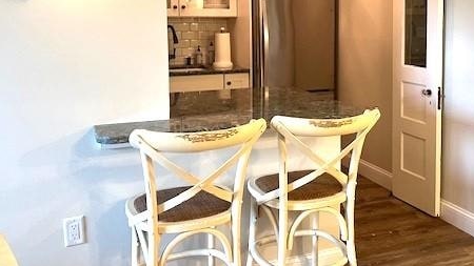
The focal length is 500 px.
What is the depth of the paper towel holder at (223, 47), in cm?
459.8
